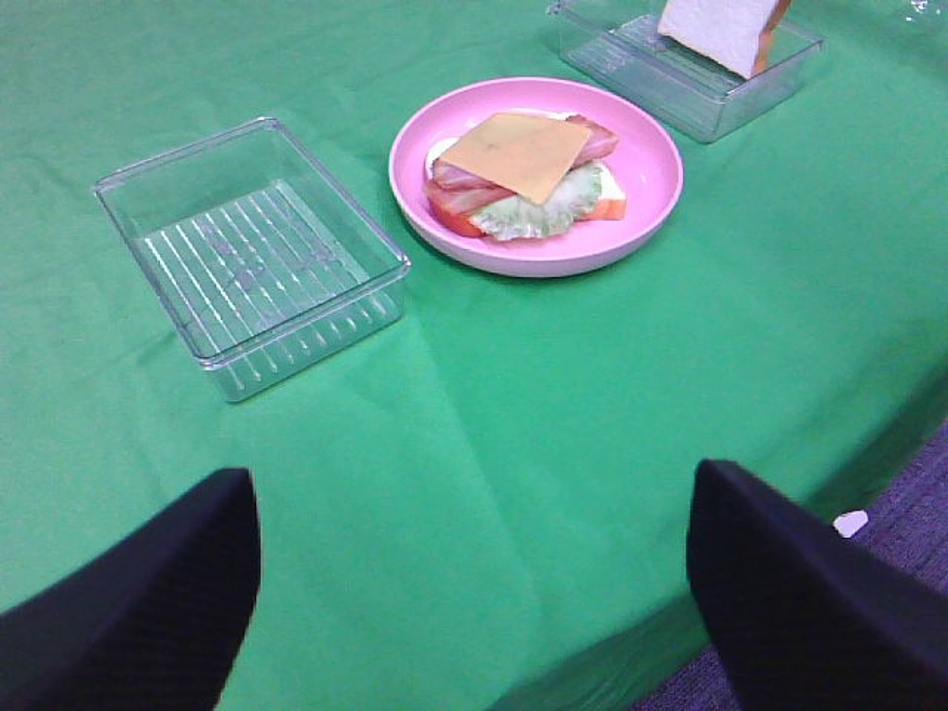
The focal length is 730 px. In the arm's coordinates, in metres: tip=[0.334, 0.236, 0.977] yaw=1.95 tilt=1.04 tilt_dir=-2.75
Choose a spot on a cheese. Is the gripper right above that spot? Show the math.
Cheese: at (522, 151)
Spot straight below the gripper: below the image
Offset right in the image ~ 0.039 m
Offset up in the image ~ 0.374 m
Image right, in the arm's axes = (cos(yaw), sin(yaw)) = (cos(1.95), sin(1.95)) = (-0.370, 0.929)
Image up, in the arm's axes = (-sin(yaw), cos(yaw)) = (-0.929, -0.370)
Move = offset right * image right + offset up * image up = 0.039 * (-0.370, 0.929) + 0.374 * (-0.929, -0.370) = (-0.362, -0.102) m
Goal = tip + move = (0.334, 0.236) + (-0.362, -0.102) = (-0.028, 0.134) m
Distance to move = sqrt((-0.362)**2 + (-0.102)**2) = 0.376 m
Lined up (within 0.02 m)? 0.376 >= 0.02, so no
